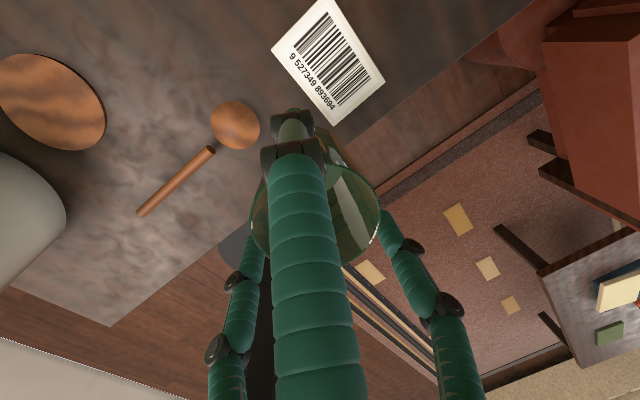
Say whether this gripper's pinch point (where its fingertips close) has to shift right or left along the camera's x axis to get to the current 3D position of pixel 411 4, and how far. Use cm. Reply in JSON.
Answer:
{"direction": "right", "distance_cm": 10.1}

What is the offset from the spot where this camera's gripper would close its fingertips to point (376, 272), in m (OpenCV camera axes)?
(0.370, 0.465, 1.486)

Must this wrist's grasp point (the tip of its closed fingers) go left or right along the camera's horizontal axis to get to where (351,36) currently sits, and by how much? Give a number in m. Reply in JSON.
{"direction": "right", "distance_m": 0.039}

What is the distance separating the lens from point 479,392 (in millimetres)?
93

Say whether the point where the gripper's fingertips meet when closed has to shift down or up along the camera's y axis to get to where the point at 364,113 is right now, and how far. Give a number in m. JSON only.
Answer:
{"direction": "up", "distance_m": 0.112}

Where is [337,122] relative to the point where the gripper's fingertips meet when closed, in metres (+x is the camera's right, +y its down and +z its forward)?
(0.027, -0.101, 0.146)

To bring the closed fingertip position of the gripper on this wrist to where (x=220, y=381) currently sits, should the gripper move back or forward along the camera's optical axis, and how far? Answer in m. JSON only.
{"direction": "back", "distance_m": 0.064}

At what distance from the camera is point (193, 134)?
31.5 centimetres

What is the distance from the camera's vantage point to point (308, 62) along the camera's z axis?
0.284 meters

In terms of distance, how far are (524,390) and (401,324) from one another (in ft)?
5.396

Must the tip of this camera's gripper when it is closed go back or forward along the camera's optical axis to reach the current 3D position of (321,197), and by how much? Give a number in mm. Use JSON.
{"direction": "back", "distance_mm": 112}

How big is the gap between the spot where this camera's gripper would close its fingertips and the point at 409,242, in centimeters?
6.7

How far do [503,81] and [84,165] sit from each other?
147.6cm

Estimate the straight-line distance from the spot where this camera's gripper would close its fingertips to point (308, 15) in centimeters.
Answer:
21.1

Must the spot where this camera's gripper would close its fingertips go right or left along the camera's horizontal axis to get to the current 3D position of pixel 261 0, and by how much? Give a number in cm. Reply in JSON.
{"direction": "left", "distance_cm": 5.3}

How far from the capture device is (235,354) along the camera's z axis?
0.418 ft

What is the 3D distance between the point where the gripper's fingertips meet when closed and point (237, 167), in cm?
20.2

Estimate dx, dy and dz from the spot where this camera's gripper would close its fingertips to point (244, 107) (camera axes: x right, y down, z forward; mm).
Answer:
(-83, -111, 123)

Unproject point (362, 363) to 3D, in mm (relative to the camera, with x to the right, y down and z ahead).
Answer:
(382, 1468, 2310)

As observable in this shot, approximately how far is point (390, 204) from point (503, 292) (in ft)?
4.267
